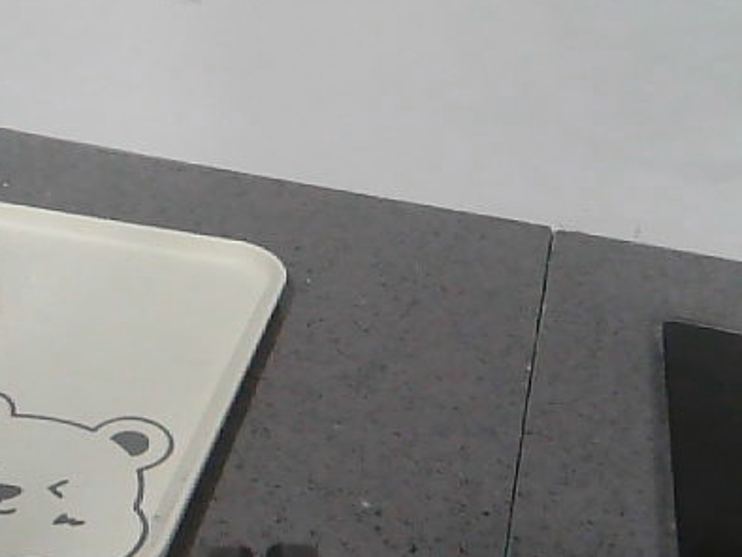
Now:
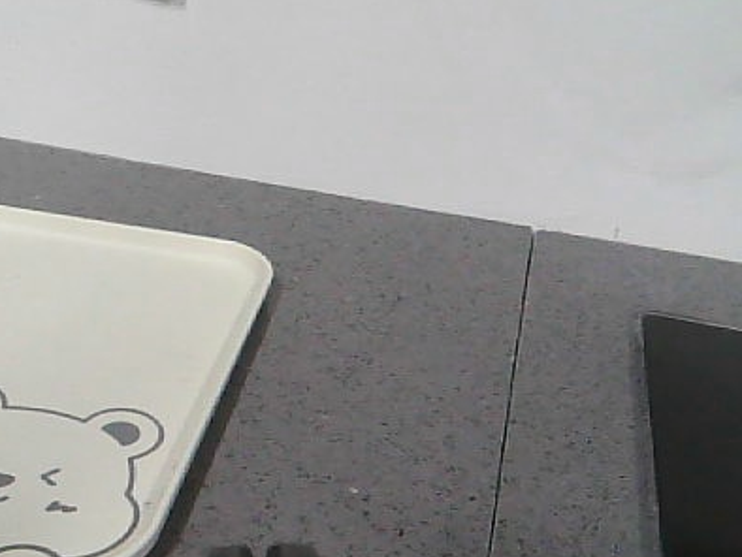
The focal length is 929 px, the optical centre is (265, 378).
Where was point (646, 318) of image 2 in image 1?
[666, 324]
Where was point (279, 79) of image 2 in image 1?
[294, 75]
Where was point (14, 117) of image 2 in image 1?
[25, 111]
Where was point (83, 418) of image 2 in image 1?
[92, 427]
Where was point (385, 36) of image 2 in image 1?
[402, 32]
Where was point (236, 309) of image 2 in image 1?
[248, 313]
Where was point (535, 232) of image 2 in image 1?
[554, 232]
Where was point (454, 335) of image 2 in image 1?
[470, 341]
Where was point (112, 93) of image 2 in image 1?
[124, 87]
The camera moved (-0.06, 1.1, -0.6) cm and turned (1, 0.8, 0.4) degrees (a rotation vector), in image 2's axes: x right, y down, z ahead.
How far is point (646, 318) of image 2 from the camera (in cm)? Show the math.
Match in image 1: (666, 324)
Lens distortion: small
Without the rotation = (666, 324) rotated by (-1, -0.8, -0.4) degrees = (650, 338)
Disparity in y = 338 - 318 = 20 px
Pixels from centre = 338 - 378 = -40 px
Depth = (focal length · move down - pixels from centre · move ahead) / disparity = (929 · 1.1 - (-40) · (-0.6)) / 20 = (1021.9 - 24) / 20 = 997.9 / 20 = 49.9 cm
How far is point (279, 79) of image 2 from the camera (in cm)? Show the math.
Match in image 1: (294, 75)
Lens distortion: small
Without the rotation = (294, 75) rotated by (-1, -0.8, -0.4) degrees = (279, 93)
Disparity in y = 93 - 79 = 14 px
Pixels from centre = 93 - 378 = -285 px
Depth = (focal length · move down - pixels from centre · move ahead) / disparity = (929 · 1.1 - (-285) · (-0.6)) / 14 = (1021.9 - 171) / 14 = 850.9 / 14 = 60.8 cm
